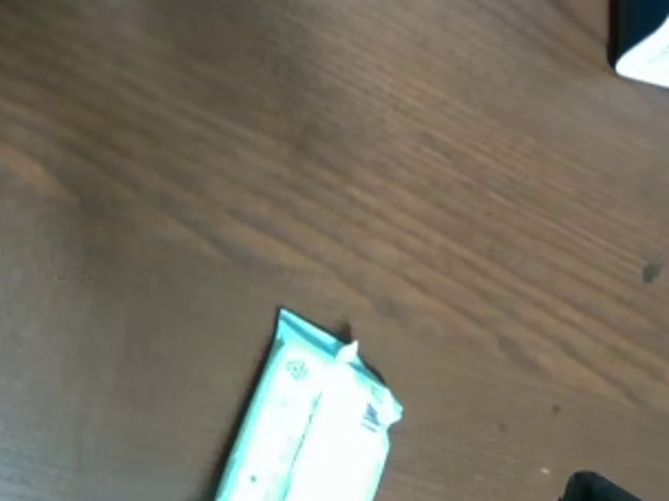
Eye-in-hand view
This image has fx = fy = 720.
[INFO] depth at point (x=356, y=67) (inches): 16
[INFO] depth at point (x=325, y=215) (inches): 15
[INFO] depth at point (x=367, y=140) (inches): 16
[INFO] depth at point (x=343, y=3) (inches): 16
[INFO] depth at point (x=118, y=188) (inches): 13
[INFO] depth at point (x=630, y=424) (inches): 18
